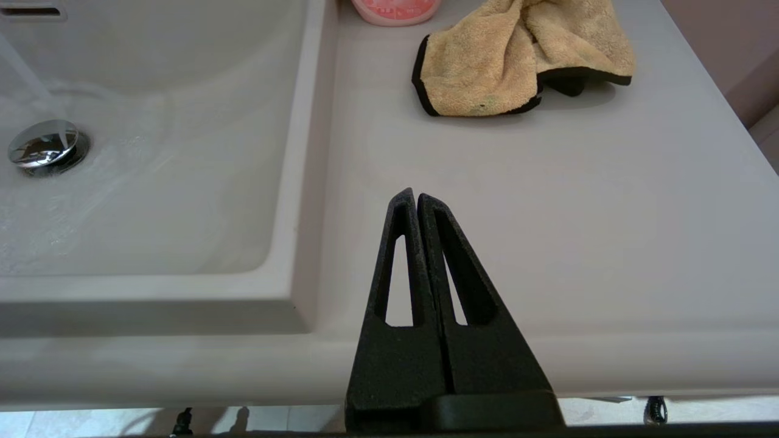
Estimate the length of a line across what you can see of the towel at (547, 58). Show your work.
Real size ≈ 18.4 cm
Opposite edges: (416, 58), (635, 58)
Apparent size = 635 - 416 = 219 px
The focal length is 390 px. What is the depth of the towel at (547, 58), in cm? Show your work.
Distance = focal length * real size / apparent size = 390 * 18.4 / 219 = 32.8 cm
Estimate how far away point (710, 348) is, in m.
0.227
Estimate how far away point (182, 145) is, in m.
0.380
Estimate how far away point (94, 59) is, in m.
0.413
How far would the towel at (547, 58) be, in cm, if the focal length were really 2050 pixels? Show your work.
Distance = focal length * real size / apparent size = 2050 * 18.4 / 219 = 172.2 cm
